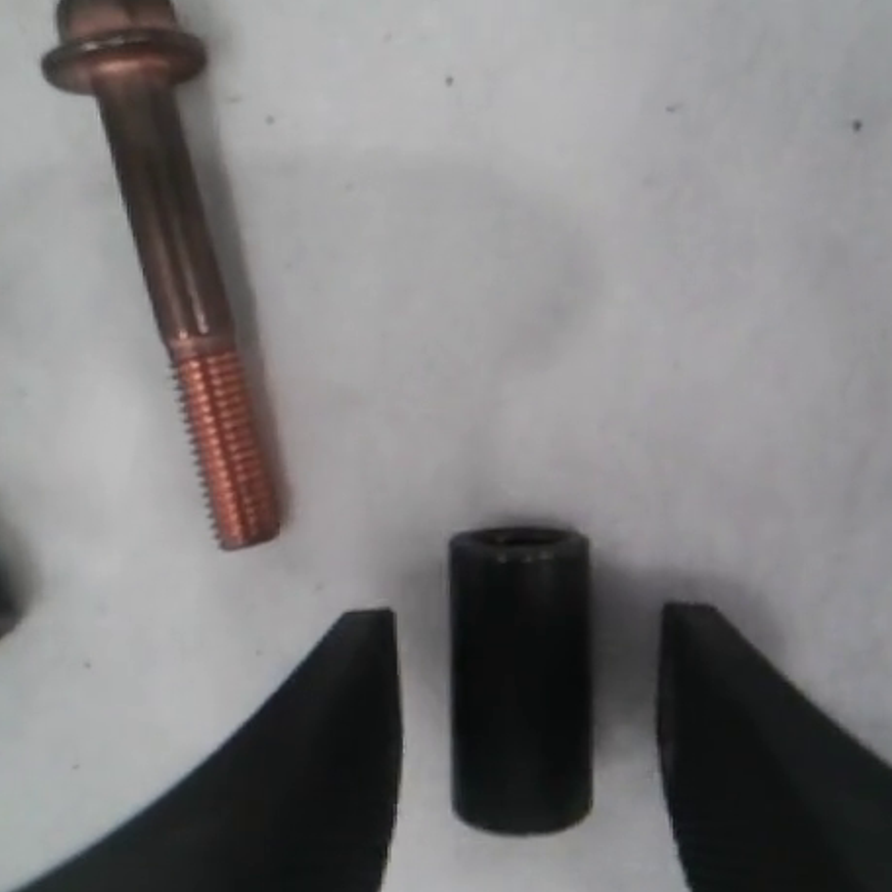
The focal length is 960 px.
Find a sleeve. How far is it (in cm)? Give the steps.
Position in the image: (521, 691)
Edges: (520, 527), (520, 834)
Apparent size = 834 − 527 = 307 px
Physical size ≈ 3.7 cm
Distance from the camera = focal length × physical size / apparent size = 960 × 3.7 / 307 = 11.6 cm
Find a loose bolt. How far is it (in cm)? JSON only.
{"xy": [175, 261], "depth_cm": 12.7}
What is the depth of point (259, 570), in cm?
14.1
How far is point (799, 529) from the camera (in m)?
0.124
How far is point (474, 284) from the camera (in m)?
0.130
